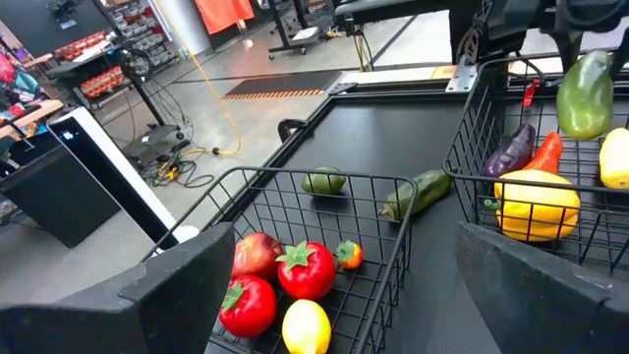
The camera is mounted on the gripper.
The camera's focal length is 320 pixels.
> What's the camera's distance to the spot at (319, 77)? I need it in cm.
Along the camera's viewing axis, the spot at (319, 77) is 341.3 centimetres out.
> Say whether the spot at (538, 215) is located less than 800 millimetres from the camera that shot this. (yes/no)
Yes
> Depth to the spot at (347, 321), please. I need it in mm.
Along the camera's viewing axis, the spot at (347, 321) is 369 millimetres out.
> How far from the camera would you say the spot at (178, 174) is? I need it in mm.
The spot at (178, 174) sits 2717 millimetres from the camera.
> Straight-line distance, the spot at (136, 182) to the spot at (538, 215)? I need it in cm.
A straight line from the spot at (136, 182) to the spot at (538, 215) would be 175.5 centimetres long.
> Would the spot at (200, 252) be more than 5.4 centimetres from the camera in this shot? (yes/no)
Yes
